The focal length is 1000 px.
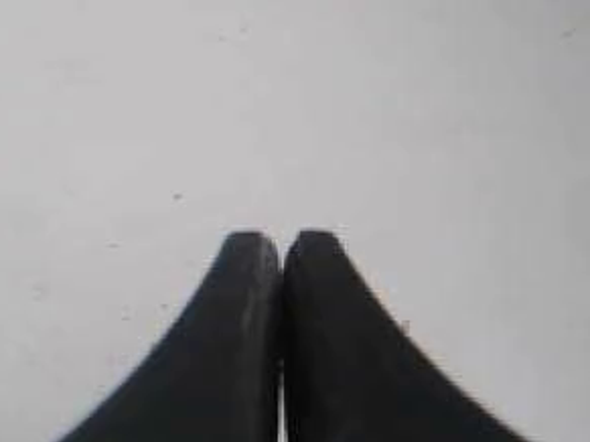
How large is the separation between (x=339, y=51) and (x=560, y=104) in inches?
4.26

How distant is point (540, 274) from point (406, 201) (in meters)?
0.060

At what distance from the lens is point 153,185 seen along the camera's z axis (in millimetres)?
412

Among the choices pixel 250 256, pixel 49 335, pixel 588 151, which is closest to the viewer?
pixel 250 256

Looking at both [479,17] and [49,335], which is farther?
[479,17]

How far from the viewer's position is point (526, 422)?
329 millimetres

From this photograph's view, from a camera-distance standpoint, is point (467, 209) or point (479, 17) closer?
point (467, 209)

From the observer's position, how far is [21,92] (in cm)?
45.9

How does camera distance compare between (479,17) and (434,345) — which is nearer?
(434,345)

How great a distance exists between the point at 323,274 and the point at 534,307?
27.1 cm

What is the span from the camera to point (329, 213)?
401 mm

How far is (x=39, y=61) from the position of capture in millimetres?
478

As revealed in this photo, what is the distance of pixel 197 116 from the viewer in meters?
0.448

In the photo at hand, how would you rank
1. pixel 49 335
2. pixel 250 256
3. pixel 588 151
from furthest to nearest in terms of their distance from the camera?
pixel 588 151
pixel 49 335
pixel 250 256

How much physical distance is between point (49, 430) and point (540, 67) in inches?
11.34

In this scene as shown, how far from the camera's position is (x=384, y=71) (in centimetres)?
47.9

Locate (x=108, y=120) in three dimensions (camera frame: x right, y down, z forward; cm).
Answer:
(-8.4, -4.5, 44.3)

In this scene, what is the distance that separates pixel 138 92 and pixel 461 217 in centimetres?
16.2

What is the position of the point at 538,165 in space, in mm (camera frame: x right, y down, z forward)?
(103, -24, 427)

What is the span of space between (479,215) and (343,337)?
315mm

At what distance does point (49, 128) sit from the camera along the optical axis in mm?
438

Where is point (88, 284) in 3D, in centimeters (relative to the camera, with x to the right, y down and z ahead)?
(-7.6, 2.3, 37.0)

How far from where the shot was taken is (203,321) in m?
0.099
